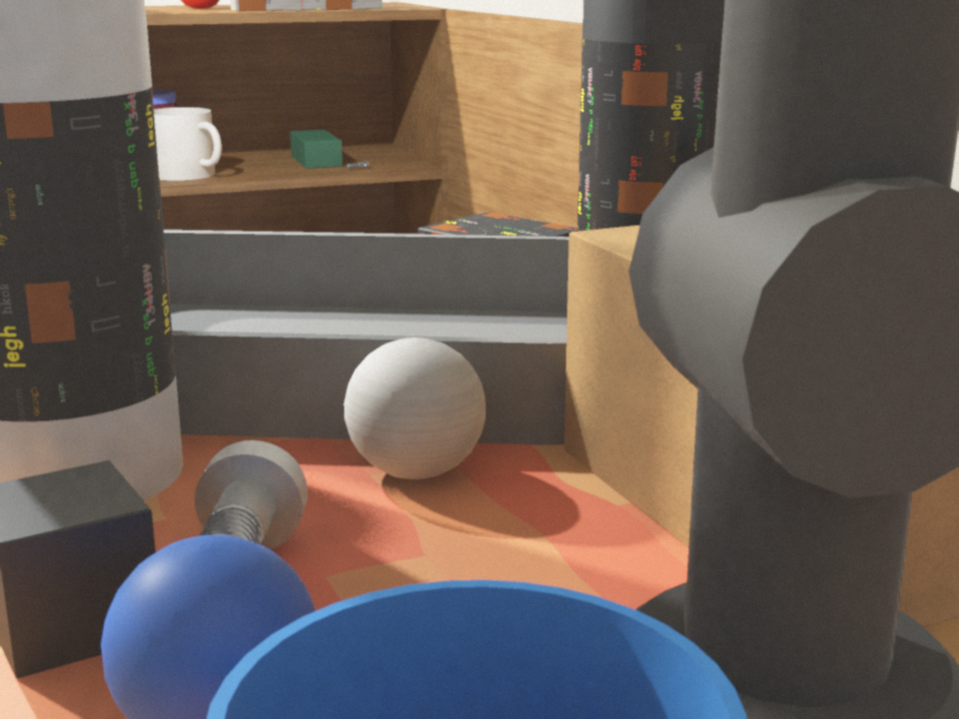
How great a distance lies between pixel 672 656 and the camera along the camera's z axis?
23.3cm

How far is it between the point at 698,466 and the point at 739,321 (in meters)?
0.059

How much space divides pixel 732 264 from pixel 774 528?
0.063 m

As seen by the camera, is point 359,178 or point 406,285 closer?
point 406,285

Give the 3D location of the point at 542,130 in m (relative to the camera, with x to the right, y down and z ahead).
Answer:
(0.075, -0.272, 1.467)

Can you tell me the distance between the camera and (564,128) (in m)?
1.416

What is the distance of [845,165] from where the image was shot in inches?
9.89

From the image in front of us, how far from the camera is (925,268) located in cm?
24.8

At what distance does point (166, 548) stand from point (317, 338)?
0.692 ft

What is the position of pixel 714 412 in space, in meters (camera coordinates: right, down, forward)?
(0.054, 0.012, 0.285)

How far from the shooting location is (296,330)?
68.7cm

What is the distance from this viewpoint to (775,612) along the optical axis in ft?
0.935

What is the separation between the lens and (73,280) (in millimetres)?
441

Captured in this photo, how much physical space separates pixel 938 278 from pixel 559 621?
10.3 cm

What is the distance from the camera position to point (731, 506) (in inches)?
11.20

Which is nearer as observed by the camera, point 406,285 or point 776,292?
point 776,292

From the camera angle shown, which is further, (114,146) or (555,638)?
(114,146)
